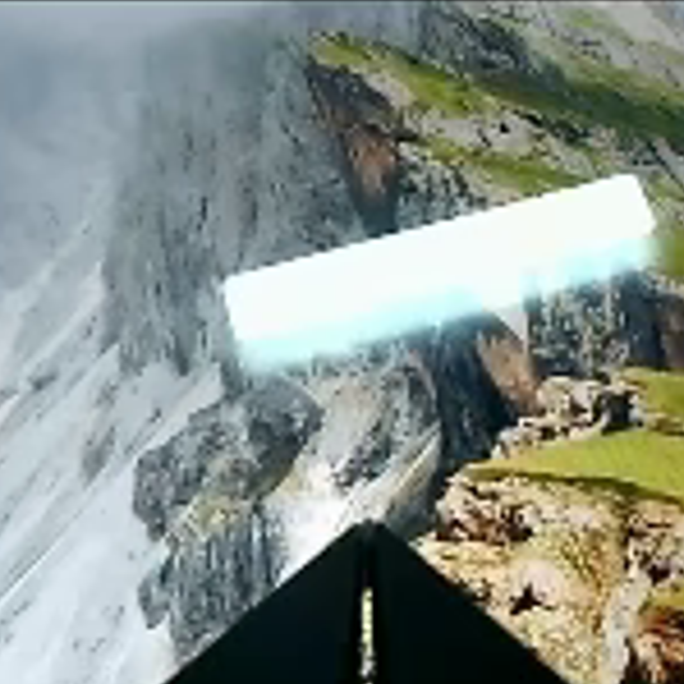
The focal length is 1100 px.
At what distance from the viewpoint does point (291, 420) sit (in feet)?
1.944

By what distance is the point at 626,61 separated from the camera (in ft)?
2.264

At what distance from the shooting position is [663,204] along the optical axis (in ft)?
2.157

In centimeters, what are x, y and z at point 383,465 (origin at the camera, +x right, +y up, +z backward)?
(2.2, -6.6, -58.2)

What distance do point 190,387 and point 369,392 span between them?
0.319 feet

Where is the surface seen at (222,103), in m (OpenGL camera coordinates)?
(-0.069, 0.138, -0.645)

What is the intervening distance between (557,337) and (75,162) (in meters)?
0.287

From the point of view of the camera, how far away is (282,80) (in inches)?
25.67

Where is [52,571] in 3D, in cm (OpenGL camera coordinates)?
(-14.8, -11.7, -55.7)

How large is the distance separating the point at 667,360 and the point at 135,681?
328mm

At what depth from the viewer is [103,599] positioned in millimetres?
548

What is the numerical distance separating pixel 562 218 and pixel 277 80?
7.22 inches

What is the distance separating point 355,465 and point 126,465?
121mm

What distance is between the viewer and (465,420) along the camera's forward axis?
0.591 m

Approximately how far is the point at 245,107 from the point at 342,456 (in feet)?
0.700

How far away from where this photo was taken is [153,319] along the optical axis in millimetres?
607

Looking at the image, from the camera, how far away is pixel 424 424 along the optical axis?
59.0 cm

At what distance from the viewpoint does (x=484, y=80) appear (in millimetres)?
675
